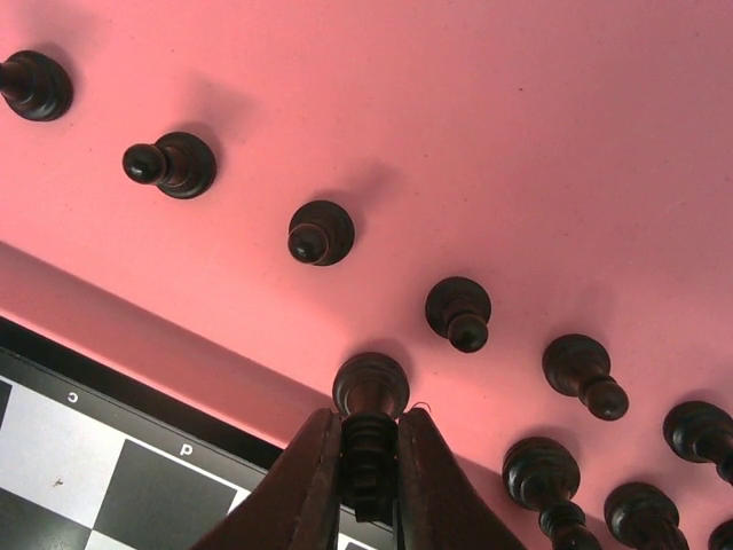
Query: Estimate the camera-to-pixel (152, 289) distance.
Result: 5 inches
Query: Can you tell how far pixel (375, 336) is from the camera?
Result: 5 inches
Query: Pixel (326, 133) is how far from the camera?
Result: 4 inches
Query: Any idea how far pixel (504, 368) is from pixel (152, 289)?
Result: 4 inches
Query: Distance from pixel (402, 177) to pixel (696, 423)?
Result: 4 inches
